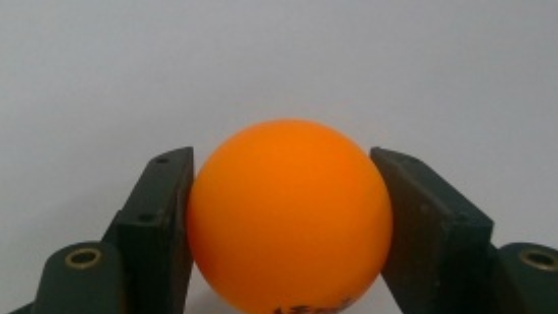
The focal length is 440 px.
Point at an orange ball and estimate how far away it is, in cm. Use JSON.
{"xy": [288, 219], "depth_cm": 7.9}
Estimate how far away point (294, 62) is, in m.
0.194
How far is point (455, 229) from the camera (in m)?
0.073
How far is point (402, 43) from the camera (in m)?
0.209
